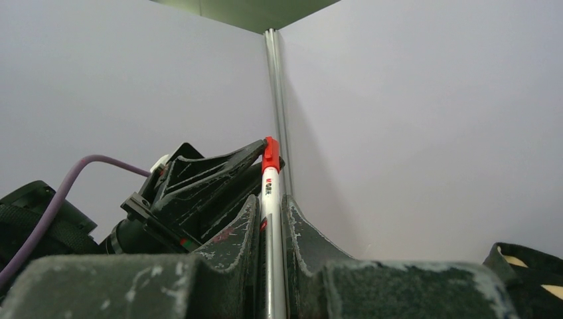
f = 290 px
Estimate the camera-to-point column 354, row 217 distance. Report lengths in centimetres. ~81.8 cm
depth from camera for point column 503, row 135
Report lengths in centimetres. ~57.6 cm
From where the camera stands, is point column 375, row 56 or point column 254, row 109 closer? point column 375, row 56
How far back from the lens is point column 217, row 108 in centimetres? ~79.7 cm
